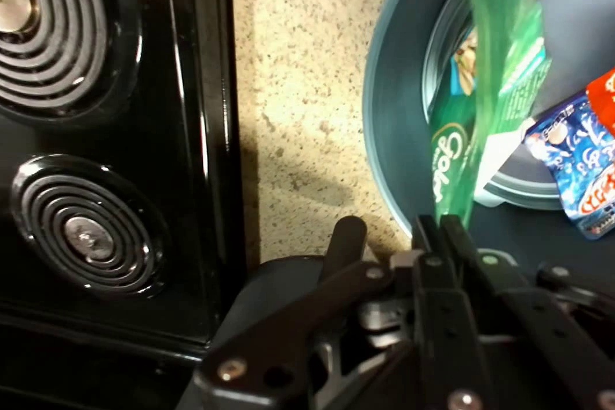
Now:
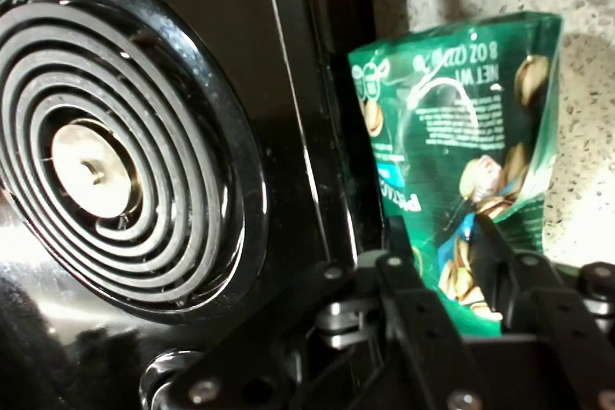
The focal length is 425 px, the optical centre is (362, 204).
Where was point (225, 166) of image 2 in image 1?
[113, 10]
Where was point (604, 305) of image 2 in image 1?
moved
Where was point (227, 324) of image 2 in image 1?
[99, 133]
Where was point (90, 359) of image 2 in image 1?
out of view
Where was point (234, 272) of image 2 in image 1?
[111, 91]
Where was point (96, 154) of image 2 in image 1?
out of view
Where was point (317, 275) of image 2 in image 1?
on the gripper
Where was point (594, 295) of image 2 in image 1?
on the gripper
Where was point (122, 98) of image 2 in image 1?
out of view
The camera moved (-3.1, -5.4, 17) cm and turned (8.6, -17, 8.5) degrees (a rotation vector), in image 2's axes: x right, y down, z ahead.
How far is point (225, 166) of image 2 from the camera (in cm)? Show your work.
Same point in image 1: (113, 10)
Lens distortion: small
Without the rotation = (113, 10) rotated by (-8.6, 17, -8.5) degrees = (251, 124)
Disparity in y = 124 - 166 = -42 px
Pixels from centre = 124 - 204 = -80 px
Depth = (focal length × move down - pixels from centre × move ahead) / disparity = (425 × (-5.4) - (-80) × 17) / (-42) = (-2295 - (-1360)) / (-42) = -935 / (-42) = 22.3 cm
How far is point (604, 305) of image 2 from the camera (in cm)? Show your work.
Same point in image 1: it moved, so can't triangulate
Depth ≈ 11.5 cm
